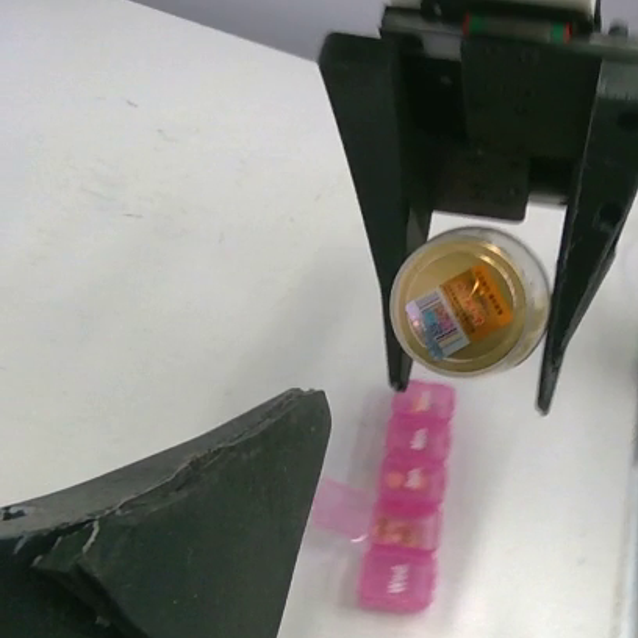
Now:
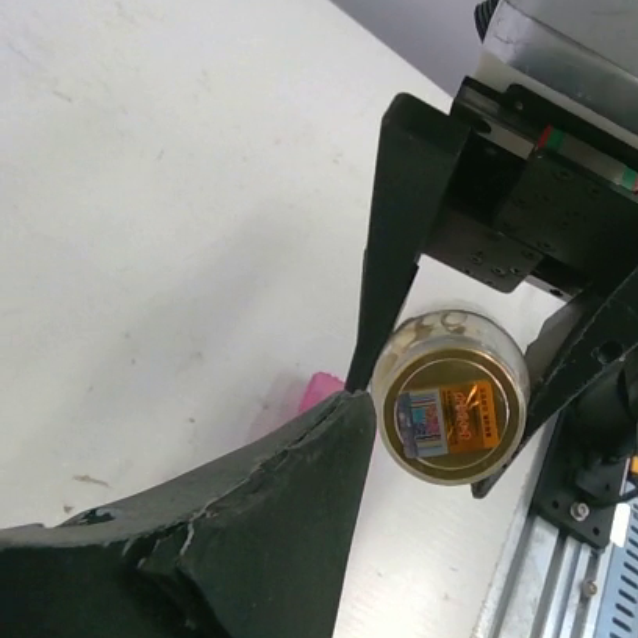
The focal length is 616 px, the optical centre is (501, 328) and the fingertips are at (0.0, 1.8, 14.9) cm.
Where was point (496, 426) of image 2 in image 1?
[504, 301]
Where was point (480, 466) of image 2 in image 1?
[506, 347]
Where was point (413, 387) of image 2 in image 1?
[416, 293]
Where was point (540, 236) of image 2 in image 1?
[513, 138]
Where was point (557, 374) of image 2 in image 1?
[569, 257]
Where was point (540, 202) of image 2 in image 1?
[492, 96]
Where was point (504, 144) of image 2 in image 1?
[439, 54]
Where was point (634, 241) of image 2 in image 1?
[584, 93]
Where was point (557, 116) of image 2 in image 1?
[473, 5]
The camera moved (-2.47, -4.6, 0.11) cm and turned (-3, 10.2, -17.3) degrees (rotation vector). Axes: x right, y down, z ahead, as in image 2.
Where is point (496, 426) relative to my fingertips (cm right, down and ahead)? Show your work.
Match in image 1: (504, 301)
Lens distortion: small
Without the rotation = (504, 301) rotated by (3, -10.2, 17.3) degrees = (408, 254)
Shift in y = 254 - 426 = -172 px
Pixels from centre = 254 - 328 = -74 px
Depth = (focal length * move down - pixels from centre * move ahead) / shift = (616 * (-4.6) - (-74) * 0.11) / (-172) = (-2833.6 - (-8.14)) / (-172) = -2825.46 / (-172) = 16.4 cm
Right of the camera = (x - centre x) * depth / focal length = (496 - 501) * 16.4 / 616 = -0.1 cm
Down from the camera = (y - centre y) * depth / focal length = (426 - 328) * 16.4 / 616 = 2.6 cm
Offset = (right, down, depth) - fingertips = (-0.1, 2.6, 16.4) - (0.0, 1.8, 14.9) = (-0.1, 0.8, 1.5) cm
Between the fingers? maybe
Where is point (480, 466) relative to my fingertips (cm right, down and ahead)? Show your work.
Match in image 1: (506, 347)
Lens distortion: small
Without the rotation = (506, 347) rotated by (3, -10.2, 17.3) degrees = (396, 299)
Shift in y = 299 - 466 = -167 px
Pixels from centre = 299 - 328 = -29 px
Depth = (focal length * move down - pixels from centre * move ahead) / shift = (616 * (-4.6) - (-29) * 0.11) / (-167) = (-2833.6 - (-3.19)) / (-167) = -2830.41 / (-167) = 16.9 cm
Right of the camera = (x - centre x) * depth / focal length = (480 - 501) * 16.9 / 616 = -0.6 cm
Down from the camera = (y - centre y) * depth / focal length = (466 - 328) * 16.9 / 616 = 3.8 cm
Offset = (right, down, depth) - fingertips = (-0.6, 3.8, 16.9) - (0.0, 1.8, 14.9) = (-0.6, 2.0, 2.0) cm
Between the fingers? no
